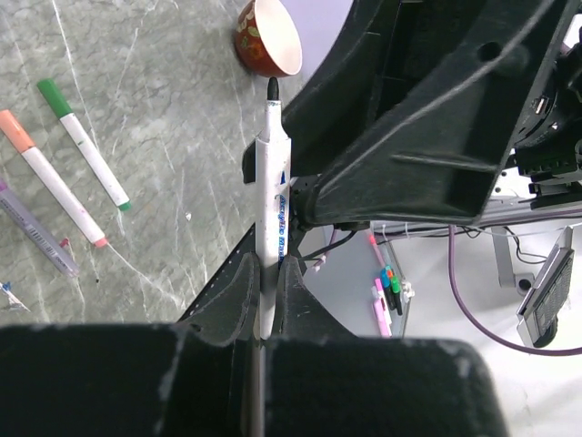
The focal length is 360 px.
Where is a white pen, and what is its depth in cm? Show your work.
Position in the image: (274, 143)
Endpoints: (255, 208), (288, 208)
Span in the image = 288 - 255 = 33 px
Real span ≈ 1.2 cm
Depth = focal length * real span / span in the image = 360 * 1.2 / 33 = 13.1 cm
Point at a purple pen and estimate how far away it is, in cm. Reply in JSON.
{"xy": [19, 213], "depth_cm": 26.3}
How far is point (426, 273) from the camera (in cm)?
104.3
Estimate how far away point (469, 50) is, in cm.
11.9
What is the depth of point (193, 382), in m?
0.045
